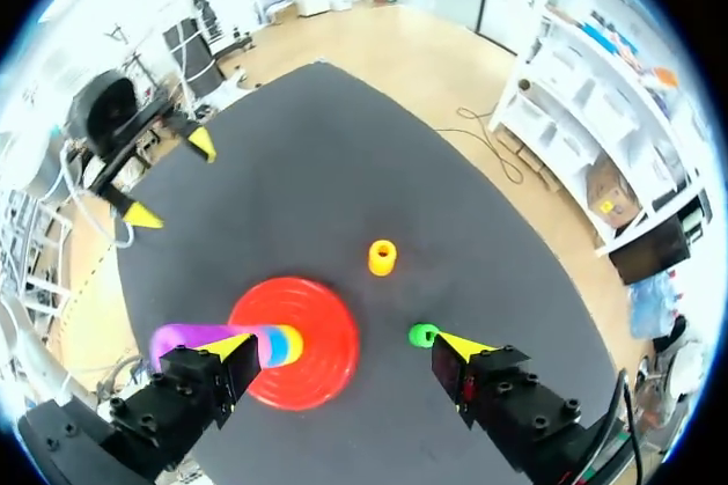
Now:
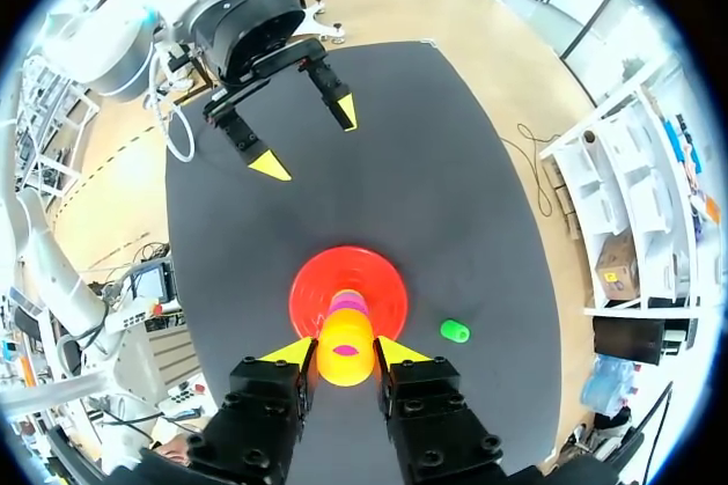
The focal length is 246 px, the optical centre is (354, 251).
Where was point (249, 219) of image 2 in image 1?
[184, 284]
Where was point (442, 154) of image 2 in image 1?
[349, 151]
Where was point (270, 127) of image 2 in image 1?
[187, 194]
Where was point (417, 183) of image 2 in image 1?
[328, 190]
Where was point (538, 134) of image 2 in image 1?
[480, 110]
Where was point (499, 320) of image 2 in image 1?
[485, 300]
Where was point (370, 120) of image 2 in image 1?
[270, 152]
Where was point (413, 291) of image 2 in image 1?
[359, 305]
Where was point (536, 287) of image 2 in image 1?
[518, 244]
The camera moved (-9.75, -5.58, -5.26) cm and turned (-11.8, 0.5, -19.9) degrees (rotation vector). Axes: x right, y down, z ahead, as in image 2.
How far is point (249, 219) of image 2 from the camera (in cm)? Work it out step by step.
Same point in image 1: (184, 284)
Lens distortion: too large to triangulate
Depth by eye ≈ 36.6 cm
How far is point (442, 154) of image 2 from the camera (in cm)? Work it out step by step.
Same point in image 1: (349, 151)
Lens distortion: too large to triangulate
Depth by eye ≈ 38.3 cm
